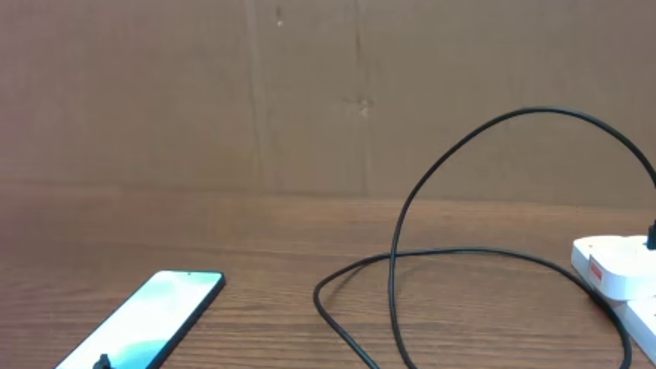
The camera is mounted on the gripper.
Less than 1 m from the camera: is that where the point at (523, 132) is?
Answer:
yep
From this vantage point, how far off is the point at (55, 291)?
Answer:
0.508 m
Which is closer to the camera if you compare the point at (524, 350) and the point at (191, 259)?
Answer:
the point at (524, 350)
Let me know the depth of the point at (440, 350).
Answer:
0.362 m
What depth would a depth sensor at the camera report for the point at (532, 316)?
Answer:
0.385 m
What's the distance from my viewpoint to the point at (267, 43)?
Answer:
0.633 m
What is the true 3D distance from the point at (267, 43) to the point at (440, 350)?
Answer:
0.435 m
